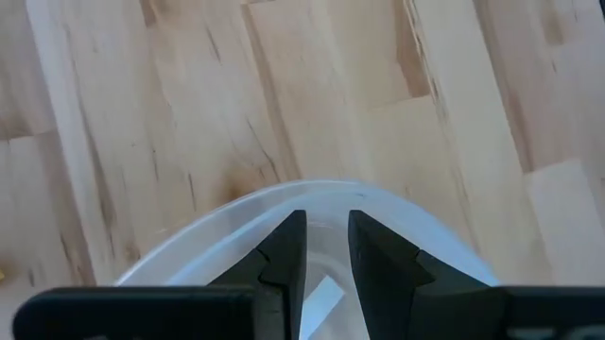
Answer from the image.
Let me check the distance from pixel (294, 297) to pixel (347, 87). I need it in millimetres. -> 113
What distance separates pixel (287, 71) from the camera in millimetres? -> 149
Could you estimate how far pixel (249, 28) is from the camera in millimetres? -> 147
